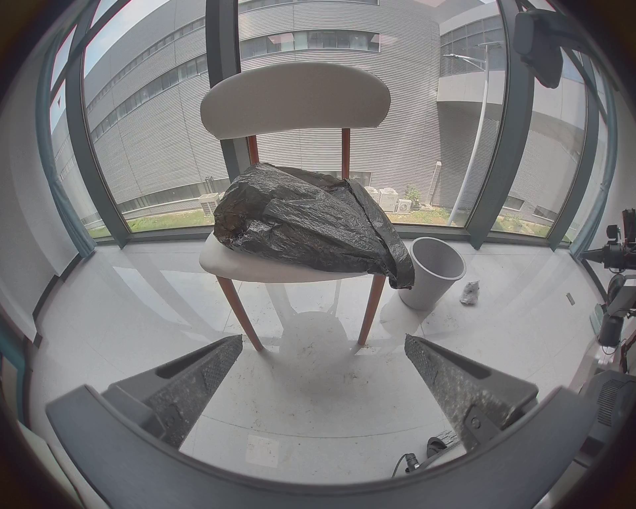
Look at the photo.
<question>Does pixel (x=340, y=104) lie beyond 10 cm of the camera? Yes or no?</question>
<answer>Yes</answer>
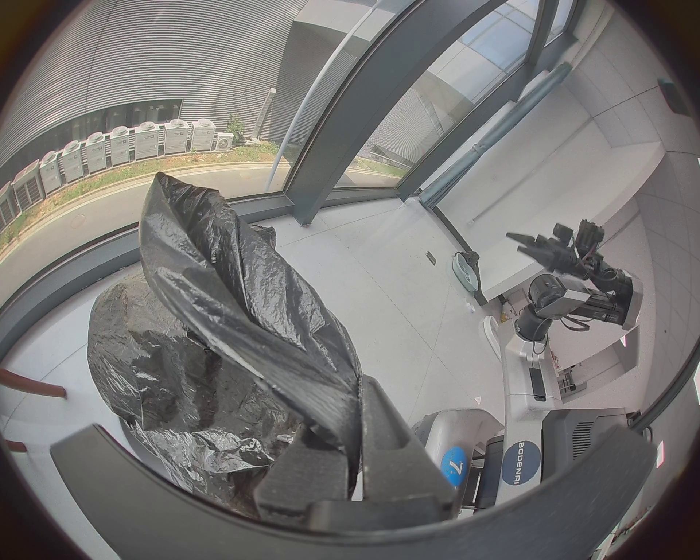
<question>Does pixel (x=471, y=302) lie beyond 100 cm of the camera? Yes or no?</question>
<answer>Yes</answer>
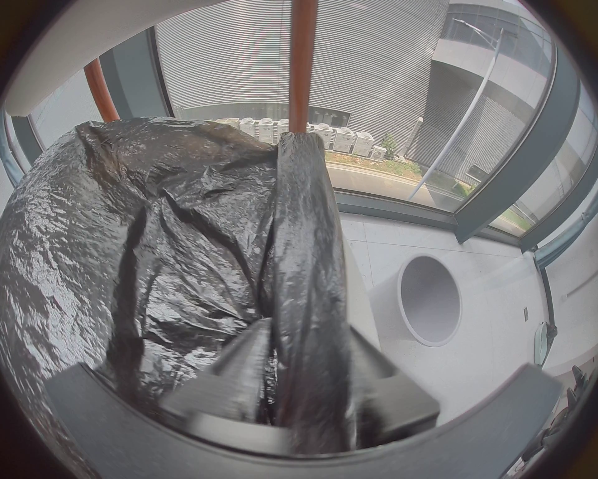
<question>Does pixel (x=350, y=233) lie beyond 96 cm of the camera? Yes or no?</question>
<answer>No</answer>
